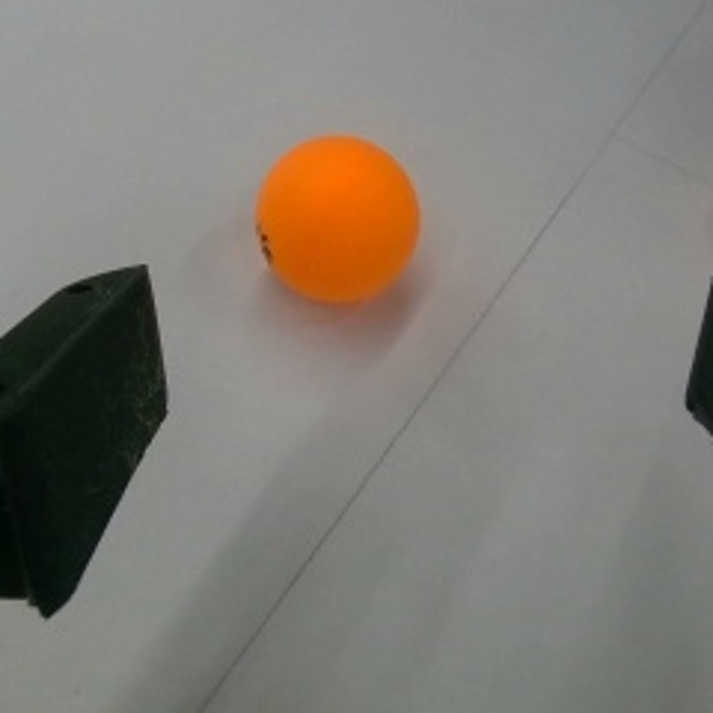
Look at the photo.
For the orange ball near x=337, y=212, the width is 4 cm.
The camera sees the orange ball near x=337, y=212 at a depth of 14 cm.
